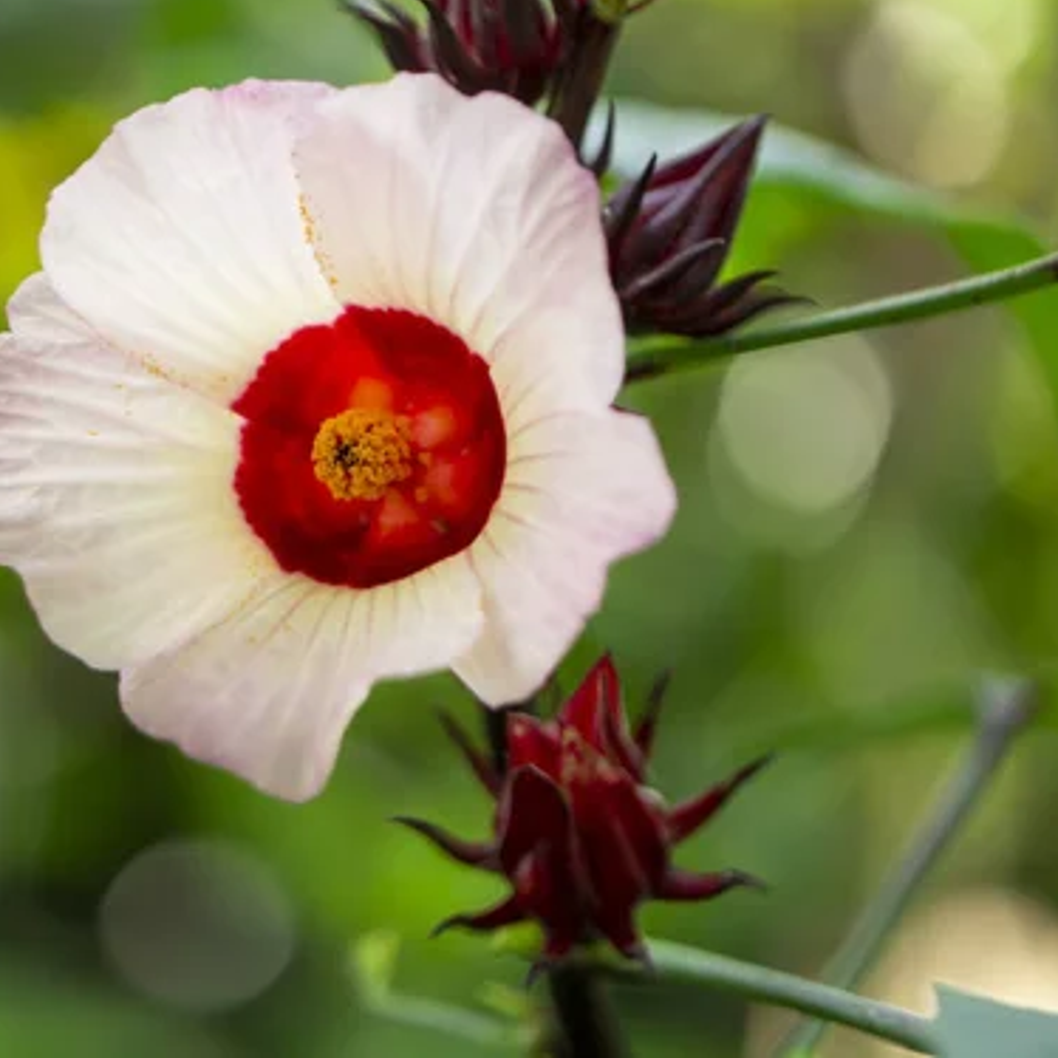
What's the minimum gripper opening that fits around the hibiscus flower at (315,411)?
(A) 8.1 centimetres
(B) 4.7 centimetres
A

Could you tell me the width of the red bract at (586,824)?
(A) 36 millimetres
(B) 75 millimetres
A

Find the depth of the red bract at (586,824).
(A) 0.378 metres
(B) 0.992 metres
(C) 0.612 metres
A

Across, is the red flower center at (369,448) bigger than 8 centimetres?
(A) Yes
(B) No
B

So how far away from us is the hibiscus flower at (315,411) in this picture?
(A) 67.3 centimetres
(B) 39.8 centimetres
B

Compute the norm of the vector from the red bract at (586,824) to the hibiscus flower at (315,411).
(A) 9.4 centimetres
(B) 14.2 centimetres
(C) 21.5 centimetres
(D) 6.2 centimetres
D

